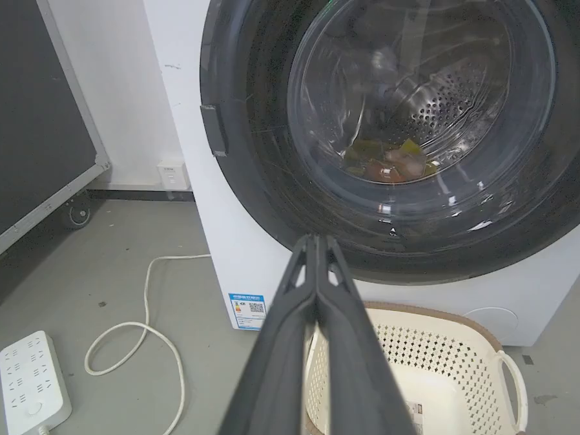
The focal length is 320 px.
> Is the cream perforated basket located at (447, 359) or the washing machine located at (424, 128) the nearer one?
washing machine
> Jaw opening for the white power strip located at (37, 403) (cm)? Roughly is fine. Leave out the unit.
11
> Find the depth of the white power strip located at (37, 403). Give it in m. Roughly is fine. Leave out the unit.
0.56
